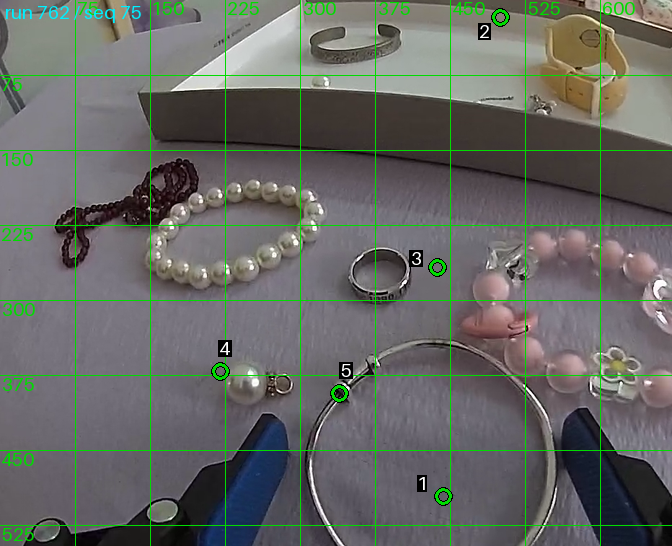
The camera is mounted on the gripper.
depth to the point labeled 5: 12.8 cm
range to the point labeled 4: 14.3 cm
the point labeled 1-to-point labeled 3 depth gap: 5.0 cm
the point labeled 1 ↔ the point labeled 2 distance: 33.9 cm
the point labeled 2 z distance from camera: 29.4 cm
